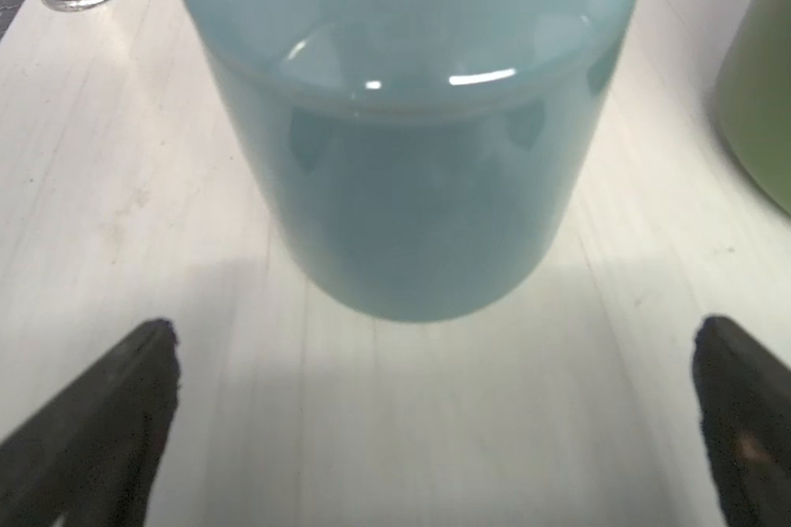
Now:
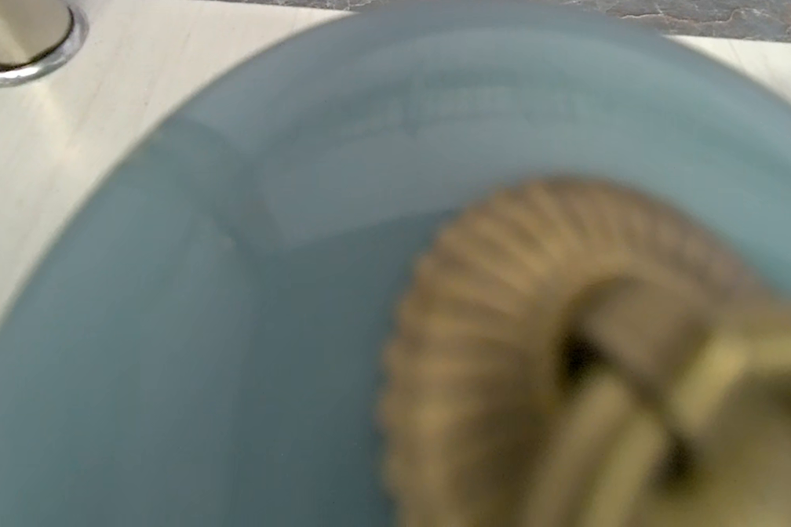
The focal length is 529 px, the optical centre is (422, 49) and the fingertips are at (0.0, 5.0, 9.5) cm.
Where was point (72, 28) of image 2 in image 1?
out of view
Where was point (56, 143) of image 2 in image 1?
[129, 34]
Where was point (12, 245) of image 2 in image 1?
[114, 88]
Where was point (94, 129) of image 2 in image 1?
[153, 22]
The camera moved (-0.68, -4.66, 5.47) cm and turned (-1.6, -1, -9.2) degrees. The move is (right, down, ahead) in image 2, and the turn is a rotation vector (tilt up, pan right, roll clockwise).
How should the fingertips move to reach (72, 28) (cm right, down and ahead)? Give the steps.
In image 1: out of view, so can't triangulate
Depth ≈ 14.7 cm
Right of the camera = (x − centre x) × depth / focal length = (72 − 422) × 14.7 / 529 = -9.7 cm
Down from the camera = (y − centre y) × depth / focal length = (28 − 49) × 14.7 / 529 = -0.6 cm
From the fingertips = (right, down, depth) − fingertips = (-9.7, -0.6, 14.7) − (0.0, 5.0, 9.5) = (-9.7, -5.6, 5.2) cm
Is that point where the fingertips would close? no
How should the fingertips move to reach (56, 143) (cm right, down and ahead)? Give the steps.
In image 1: (129, 34)
Lens distortion: small
With the camera's turn undone = (129, 34) rotated by (1.6, 1, 9.2) degrees = (148, -26)
Disparity in y = -26 − 143 = -169 px
Pixels from centre = -26 − 49 = -75 px
Depth = (focal length × move down − pixels from centre × move ahead) / disparity = (529 × (-4.66) − (-75) × 5.47) / (-169) = (-2465.14 − (-410.25)) / (-169) = -2054.89 / (-169) = 12.2 cm
Right of the camera ≈ -8.5 cm
Down from the camera ≈ 2.0 cm
From the fingertips = (right, down, depth) − fingertips = (-8.5, 2.0, 12.2) − (0.0, 5.0, 9.5) = (-8.5, -3.0, 2.7) cm
Is that point where the fingertips would close? no
